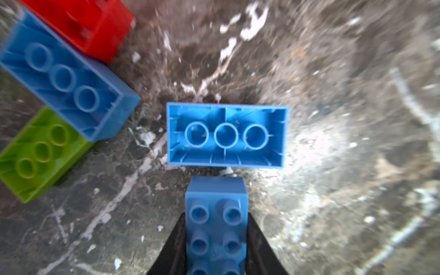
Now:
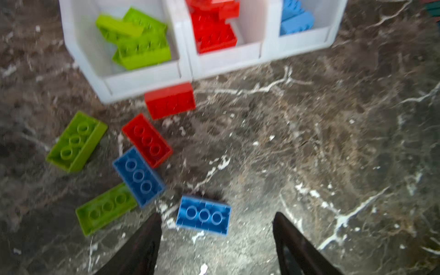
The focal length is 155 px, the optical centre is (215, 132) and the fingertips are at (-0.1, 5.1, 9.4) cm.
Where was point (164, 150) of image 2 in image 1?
[96, 5]
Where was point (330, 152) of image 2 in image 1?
out of view
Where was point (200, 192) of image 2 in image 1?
[213, 96]
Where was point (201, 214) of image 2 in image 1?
[220, 135]
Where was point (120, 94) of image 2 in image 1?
out of view
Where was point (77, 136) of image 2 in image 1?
out of view
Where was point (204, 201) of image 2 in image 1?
[222, 105]
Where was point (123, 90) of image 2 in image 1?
out of view
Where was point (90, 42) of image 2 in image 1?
out of view
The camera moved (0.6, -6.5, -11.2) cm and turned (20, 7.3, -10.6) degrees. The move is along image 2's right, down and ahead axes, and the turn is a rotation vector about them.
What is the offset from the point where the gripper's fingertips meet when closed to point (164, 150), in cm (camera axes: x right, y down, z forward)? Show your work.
In image 1: (96, 5)
Lens distortion: small
With the camera's turn undone = (96, 5) rotated by (-20, -7.3, 10.6) degrees = (110, 53)
Parallax in y = 53 - 150 = -97 px
Pixels from centre = 53 - 132 = -79 px
Depth = (focal length × move down - pixels from centre × move ahead) / parallax = (155 × (-6.5) - (-79) × (-11.2)) / (-97) = (-1007.5 - 884.8) / (-97) = -1892.3 / (-97) = 19.5 cm
Right of the camera ≈ -6.5 cm
Down from the camera ≈ 2.1 cm
From the fingertips = (right, down, depth) - fingertips = (-6.5, 2.1, 19.5) - (-0.1, 5.1, 9.4) = (-6.4, -3.0, 10.1) cm
Would closing now pinch that exact spot? no
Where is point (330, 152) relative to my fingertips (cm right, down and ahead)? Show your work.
In image 1: out of view, so can't triangulate
Estimated depth ≈ 24.9 cm
Right of the camera ≈ 18.6 cm
Down from the camera ≈ 3.1 cm
From the fingertips = (right, down, depth) - fingertips = (18.6, 3.1, 24.9) - (-0.1, 5.1, 9.4) = (18.7, -2.0, 15.5) cm
Would closing now pinch that exact spot? no
